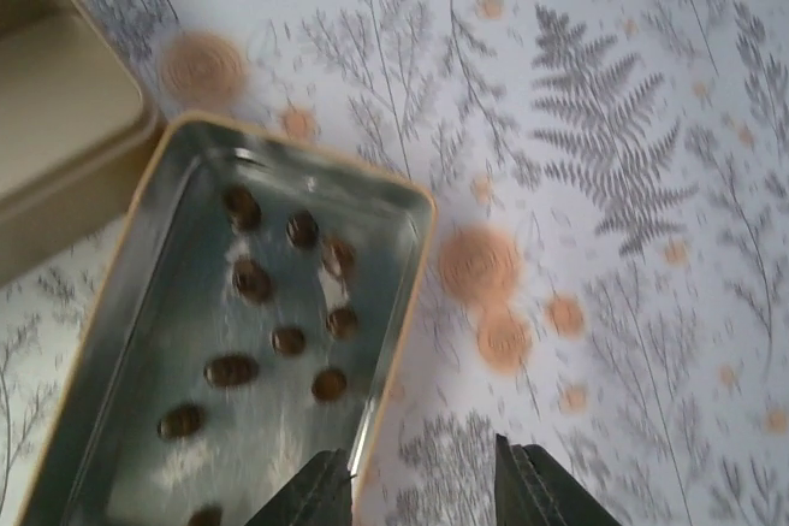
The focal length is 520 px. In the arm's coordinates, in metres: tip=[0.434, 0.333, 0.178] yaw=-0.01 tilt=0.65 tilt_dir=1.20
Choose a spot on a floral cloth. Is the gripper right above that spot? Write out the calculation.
Floral cloth: at (646, 334)
Going straight down, the gripper lands at: (353, 416)
Offset right in the picture ≈ 0.165 m
Offset up in the picture ≈ 0.042 m
Picture right, in the arm's axes = (cos(yaw), sin(yaw)) = (cos(-0.01), sin(-0.01)) = (1.000, -0.010)
Picture up, in the arm's axes = (-sin(yaw), cos(yaw)) = (0.010, 1.000)
Move = offset right × picture right + offset up × picture up = 0.165 × (1.000, -0.010) + 0.042 × (0.010, 1.000) = (0.165, 0.040) m
Goal = tip + move = (0.434, 0.333) + (0.165, 0.040) = (0.599, 0.373) m
Length of the move = √(0.165² + 0.040²) = 0.170 m
Lined up (within 0.02 m)? 0.170 ≥ 0.02, so no
